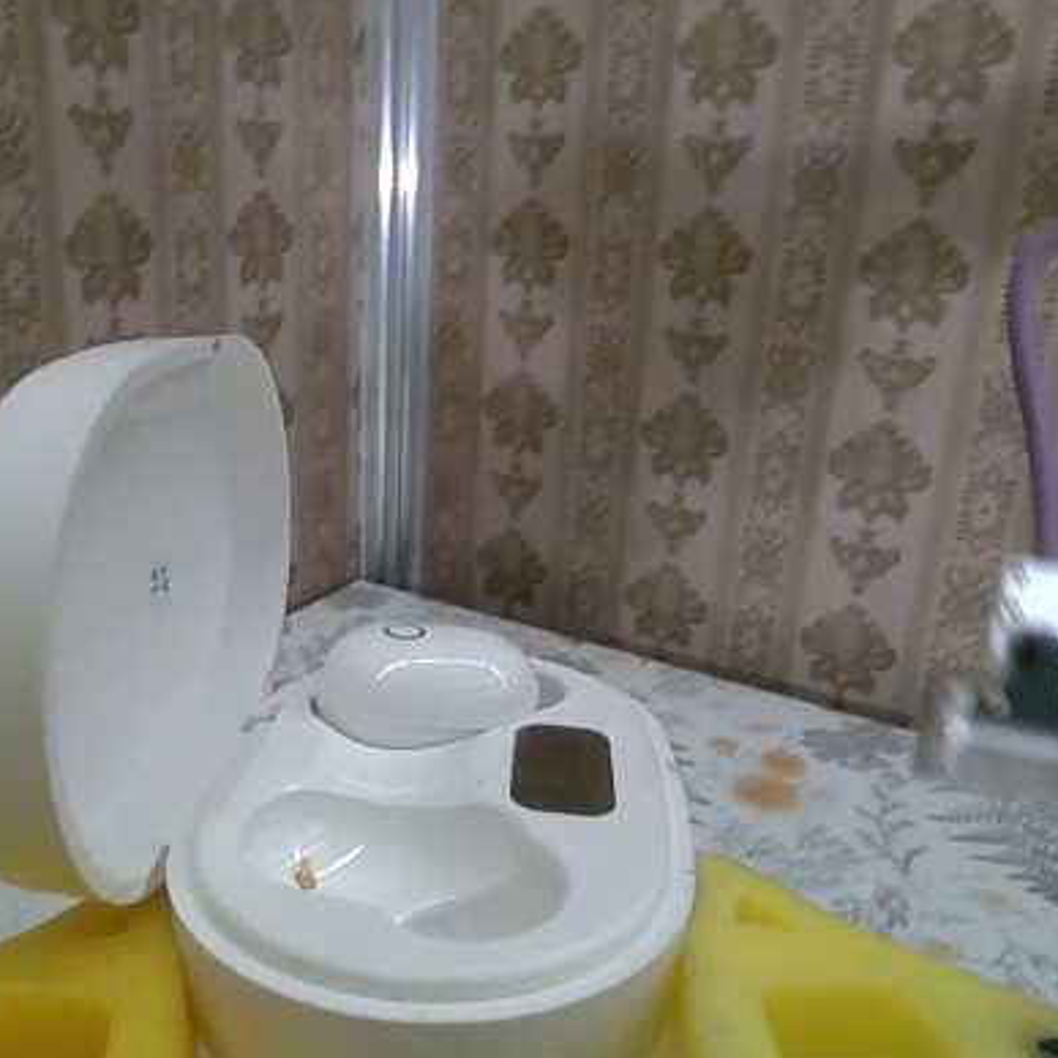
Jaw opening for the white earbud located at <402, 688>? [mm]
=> 11 mm
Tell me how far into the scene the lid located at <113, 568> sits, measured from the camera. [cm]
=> 8.6 cm
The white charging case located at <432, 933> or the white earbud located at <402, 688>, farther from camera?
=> The white earbud
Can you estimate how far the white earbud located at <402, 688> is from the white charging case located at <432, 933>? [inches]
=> 1.0 in
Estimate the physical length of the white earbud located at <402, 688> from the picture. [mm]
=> 20 mm
